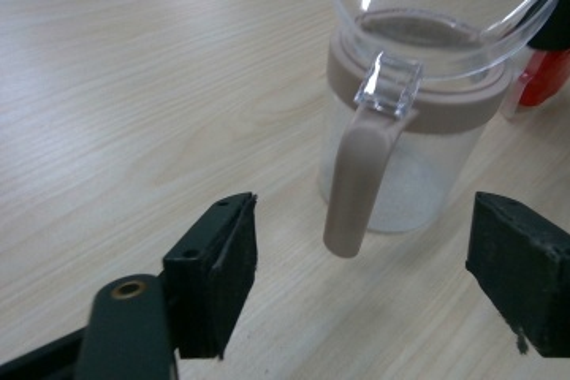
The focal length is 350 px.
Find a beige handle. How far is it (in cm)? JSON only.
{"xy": [374, 130], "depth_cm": 11.7}
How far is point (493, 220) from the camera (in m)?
0.09
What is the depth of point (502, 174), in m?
0.23
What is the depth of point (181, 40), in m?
0.31
